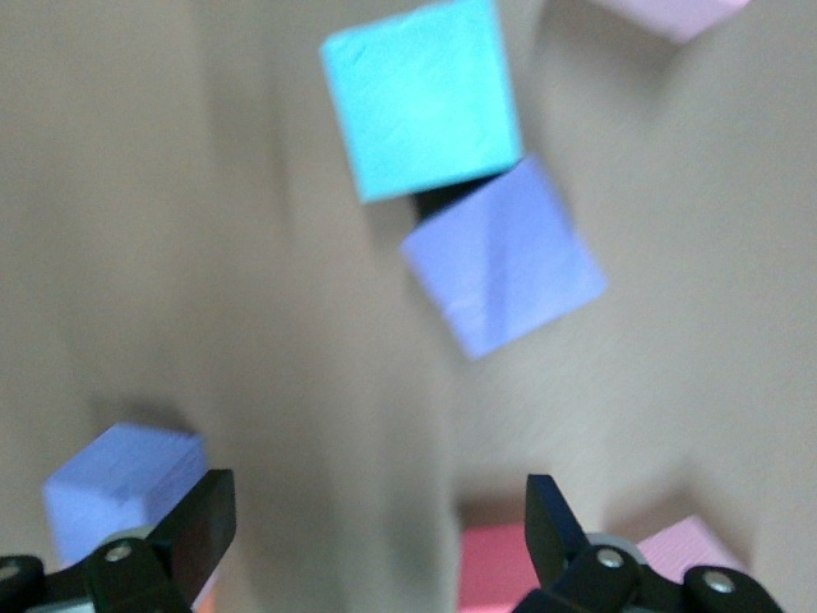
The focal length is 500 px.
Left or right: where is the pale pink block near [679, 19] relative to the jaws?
That's right.
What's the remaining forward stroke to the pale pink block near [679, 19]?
Close to 0.042m.
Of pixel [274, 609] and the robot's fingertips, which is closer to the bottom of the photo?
Pixel [274, 609] is nearer the bottom of the photo than the robot's fingertips.
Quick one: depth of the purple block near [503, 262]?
The purple block near [503, 262] sits about 0.195m away.
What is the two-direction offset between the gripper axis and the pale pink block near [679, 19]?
Go 0.114m to the right and 0.173m up.
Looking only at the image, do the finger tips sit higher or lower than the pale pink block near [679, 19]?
The finger tips are lower in the image.
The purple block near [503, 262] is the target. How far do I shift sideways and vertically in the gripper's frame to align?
Move the gripper 0.046m to the right and 0.079m up.
